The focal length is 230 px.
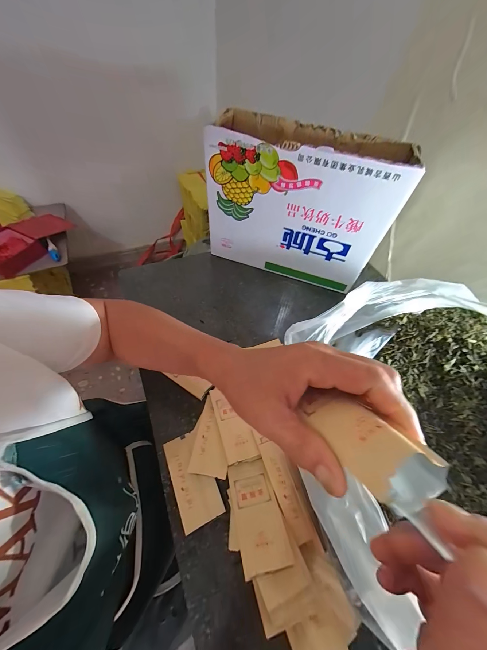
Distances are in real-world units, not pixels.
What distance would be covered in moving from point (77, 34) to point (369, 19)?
0.549 meters

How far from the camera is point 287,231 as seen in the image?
47.3 centimetres

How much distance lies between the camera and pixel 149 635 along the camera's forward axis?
0.277 metres

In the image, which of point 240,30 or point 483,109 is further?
point 483,109

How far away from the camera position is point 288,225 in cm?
46.3

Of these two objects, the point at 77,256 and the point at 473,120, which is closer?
the point at 473,120

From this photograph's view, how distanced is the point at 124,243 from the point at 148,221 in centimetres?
25.6

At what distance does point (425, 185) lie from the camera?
45.2cm

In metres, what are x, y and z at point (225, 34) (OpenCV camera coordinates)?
(-0.023, -0.364, 0.298)

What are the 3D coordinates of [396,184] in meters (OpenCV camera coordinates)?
(0.229, -0.210, 0.353)

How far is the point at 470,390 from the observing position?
0.868 ft

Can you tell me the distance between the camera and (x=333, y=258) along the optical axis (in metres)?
0.482

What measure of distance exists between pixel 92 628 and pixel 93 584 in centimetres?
4.6

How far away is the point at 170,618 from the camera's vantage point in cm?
28.4

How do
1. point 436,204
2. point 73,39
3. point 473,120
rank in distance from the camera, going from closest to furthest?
point 73,39
point 473,120
point 436,204

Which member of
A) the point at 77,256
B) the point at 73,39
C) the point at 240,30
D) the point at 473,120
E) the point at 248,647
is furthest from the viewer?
the point at 77,256

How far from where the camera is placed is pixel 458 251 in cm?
45.0

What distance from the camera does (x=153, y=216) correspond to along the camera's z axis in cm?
147.9

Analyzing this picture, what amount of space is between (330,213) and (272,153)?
0.139 metres

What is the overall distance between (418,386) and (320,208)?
32.2 cm

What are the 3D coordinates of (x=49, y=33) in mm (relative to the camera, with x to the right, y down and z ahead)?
(-309, -462, 372)

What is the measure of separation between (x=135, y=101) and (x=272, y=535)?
3.404ft

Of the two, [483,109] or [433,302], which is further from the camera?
[483,109]
